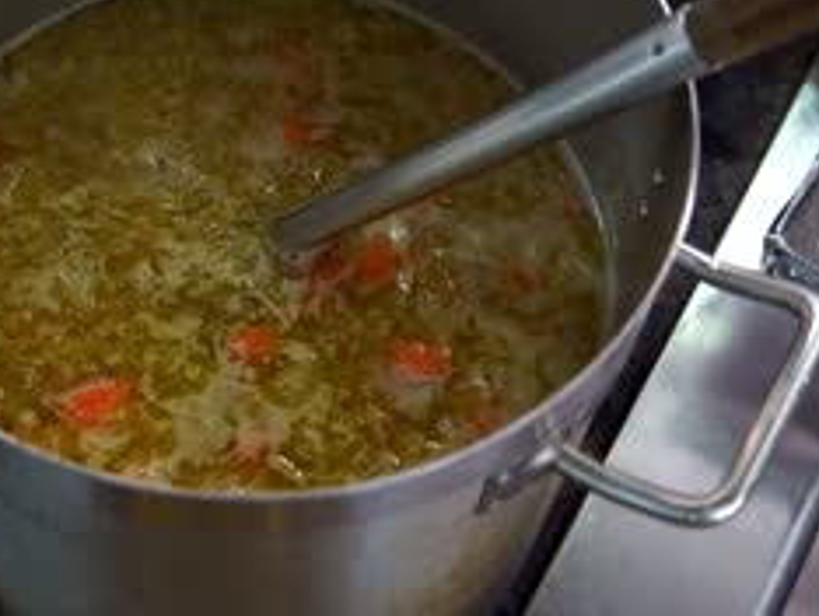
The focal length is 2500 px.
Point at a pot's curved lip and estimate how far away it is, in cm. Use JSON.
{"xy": [260, 495], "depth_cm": 96.8}
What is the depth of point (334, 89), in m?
1.36
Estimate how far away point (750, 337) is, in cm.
127.3
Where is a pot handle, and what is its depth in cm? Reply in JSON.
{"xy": [761, 425], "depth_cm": 100.7}
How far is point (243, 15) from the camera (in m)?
1.40
